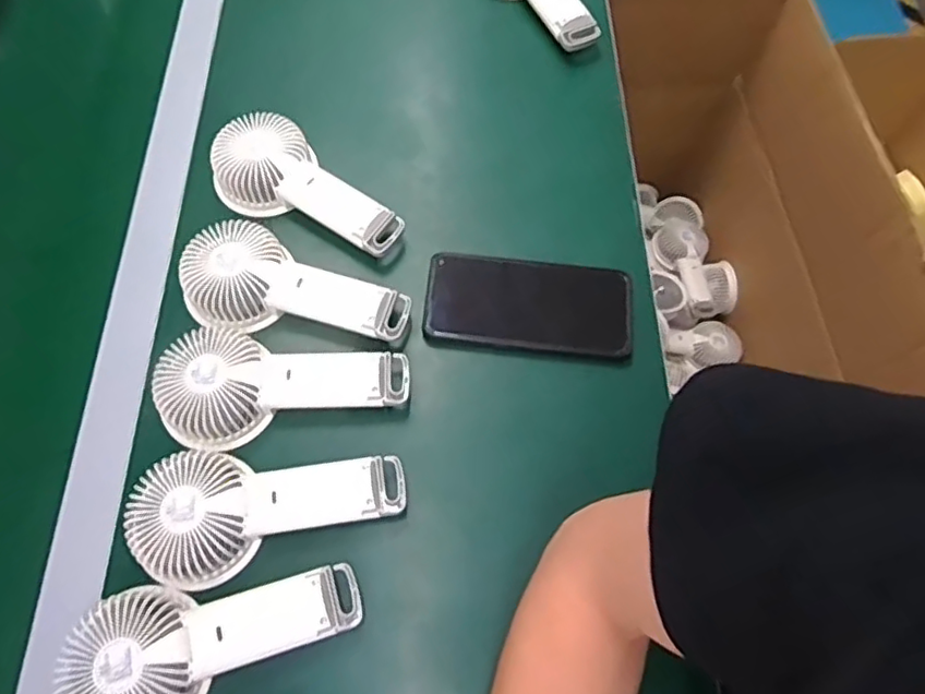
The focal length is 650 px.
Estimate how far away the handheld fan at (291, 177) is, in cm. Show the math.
Endpoints: (208, 156), (403, 220)
True span ~ 16.9 cm
Span in pixels = sqrt((403 - 208)**2 + (220 - 156)**2) = 205 px
Depth = focal length * true span / span in pixels = 650 * 16.9 / 205 = 53.6 cm
